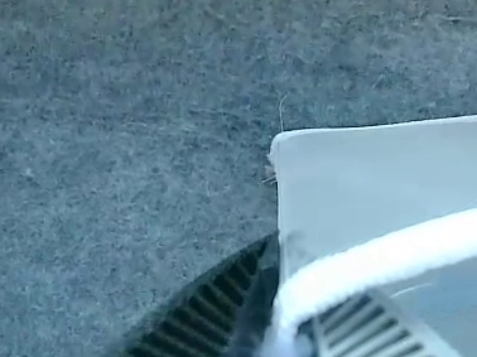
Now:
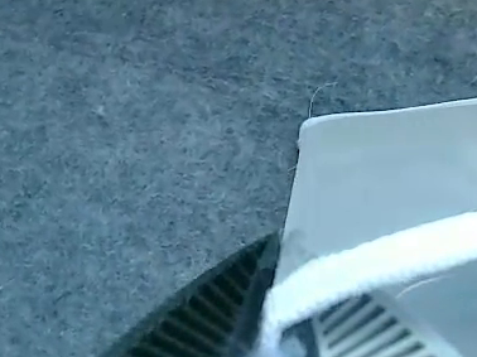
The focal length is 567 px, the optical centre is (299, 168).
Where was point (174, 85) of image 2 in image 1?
[96, 135]
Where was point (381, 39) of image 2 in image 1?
[285, 56]
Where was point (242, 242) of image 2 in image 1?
[187, 274]
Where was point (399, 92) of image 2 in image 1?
[310, 104]
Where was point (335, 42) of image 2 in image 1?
[242, 66]
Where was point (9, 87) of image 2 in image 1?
out of view
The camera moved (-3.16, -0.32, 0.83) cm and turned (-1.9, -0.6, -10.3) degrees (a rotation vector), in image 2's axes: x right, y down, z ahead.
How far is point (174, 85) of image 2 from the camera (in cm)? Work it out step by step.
In image 1: (96, 135)
Lens distortion: small
Without the rotation = (96, 135) rotated by (1.9, 0.6, 10.3) degrees = (113, 81)
Disparity in x = 113 − 174 = -61 px
Pixels from centre = 113 − 299 = -186 px
Depth = (focal length × move right − pixels from centre × move ahead) ÷ disparity = (567 × (-3.16) − (-186) × 0.83) ÷ (-61) = (-1791.72 − (-154.38)) ÷ (-61) = -1637.34 ÷ (-61) = 26.8 cm
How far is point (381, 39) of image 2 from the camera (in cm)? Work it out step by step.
In image 1: (285, 56)
Lens distortion: small
Without the rotation = (285, 56) rotated by (1.9, 0.6, 10.3) degrees = (313, 36)
Disparity in x = 313 − 381 = -68 px
Pixels from centre = 313 − 299 = 14 px
Depth = (focal length × move right − pixels from centre × move ahead) ÷ disparity = (567 × (-3.16) − 14 × 0.83) ÷ (-68) = (-1791.72 − 11.62) ÷ (-68) = -1803.34 ÷ (-68) = 26.5 cm
